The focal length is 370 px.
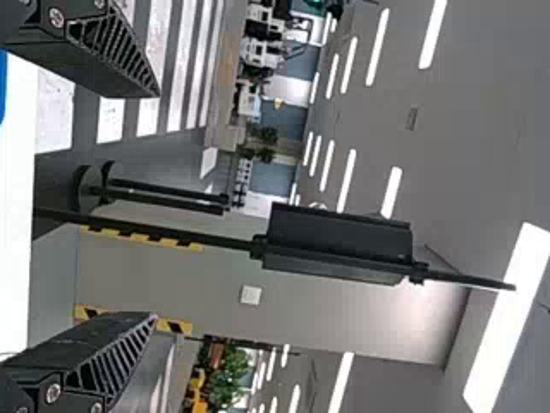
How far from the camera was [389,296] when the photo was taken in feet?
8.217

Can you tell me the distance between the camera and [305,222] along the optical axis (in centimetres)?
175.0

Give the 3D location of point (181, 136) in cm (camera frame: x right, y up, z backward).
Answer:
(-113.9, 85.4, -461.2)

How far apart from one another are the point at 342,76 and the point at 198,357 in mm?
7194

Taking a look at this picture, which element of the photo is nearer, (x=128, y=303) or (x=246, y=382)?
(x=128, y=303)

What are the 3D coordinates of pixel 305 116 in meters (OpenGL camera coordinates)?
(0.806, 2.392, -9.806)

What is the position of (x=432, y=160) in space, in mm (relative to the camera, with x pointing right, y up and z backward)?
(1483, 430, -3423)

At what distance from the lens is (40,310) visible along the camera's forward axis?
2.077m

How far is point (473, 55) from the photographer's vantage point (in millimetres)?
2969

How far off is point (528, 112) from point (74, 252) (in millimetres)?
2950

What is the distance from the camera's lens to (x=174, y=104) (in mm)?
4055

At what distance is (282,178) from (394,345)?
24.022 ft

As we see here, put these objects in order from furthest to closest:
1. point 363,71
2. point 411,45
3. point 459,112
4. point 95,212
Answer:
point 363,71, point 411,45, point 459,112, point 95,212

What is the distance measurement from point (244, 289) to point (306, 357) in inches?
183.44

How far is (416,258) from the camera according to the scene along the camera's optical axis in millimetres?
2917

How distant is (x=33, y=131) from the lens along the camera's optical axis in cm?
53.8

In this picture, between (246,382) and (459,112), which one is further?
(246,382)

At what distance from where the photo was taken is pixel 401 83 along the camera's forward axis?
14.898 ft

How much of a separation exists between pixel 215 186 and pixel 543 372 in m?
7.197

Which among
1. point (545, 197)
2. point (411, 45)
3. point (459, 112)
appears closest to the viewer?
point (545, 197)

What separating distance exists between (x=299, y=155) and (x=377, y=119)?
4389 millimetres

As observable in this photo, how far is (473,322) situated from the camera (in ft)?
7.909

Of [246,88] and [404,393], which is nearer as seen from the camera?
[404,393]
